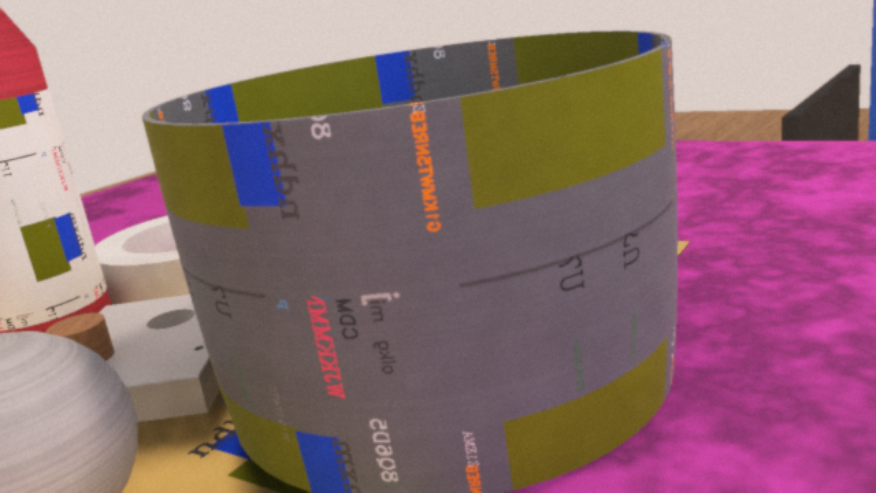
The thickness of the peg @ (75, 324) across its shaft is 23 millimetres.
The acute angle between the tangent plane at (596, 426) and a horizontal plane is 85°.
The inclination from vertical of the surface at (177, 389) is 0°.
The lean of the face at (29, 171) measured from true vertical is 0°.
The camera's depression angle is 18°.
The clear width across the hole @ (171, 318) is 22 millimetres.
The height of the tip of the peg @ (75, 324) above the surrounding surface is 16 millimetres.
